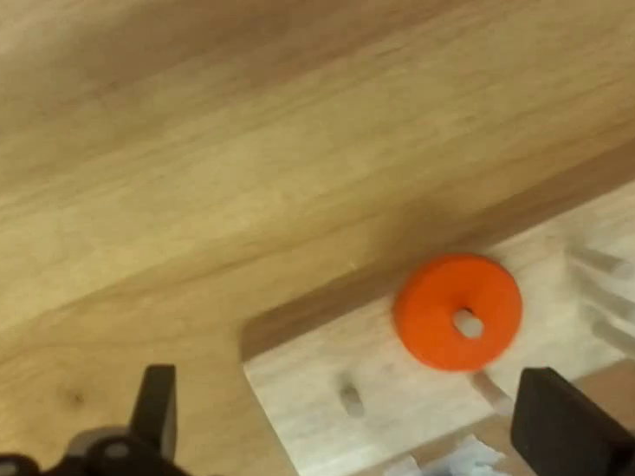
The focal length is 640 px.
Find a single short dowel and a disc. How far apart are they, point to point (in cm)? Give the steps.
Single short dowel: pixel (352, 401), depth ≈ 20.9 cm
Disc: pixel (452, 347), depth ≈ 19.5 cm
Offset across the image ≈ 3.4 cm
Depth offset = 20.9 - 19.5 = 1.4 cm
Total distance = √(offset across the image² + depth offset²) = √(3.4² + 1.4²) = 3.7 cm
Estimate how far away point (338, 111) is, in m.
0.193
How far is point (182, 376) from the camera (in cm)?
21.9
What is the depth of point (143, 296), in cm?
21.1
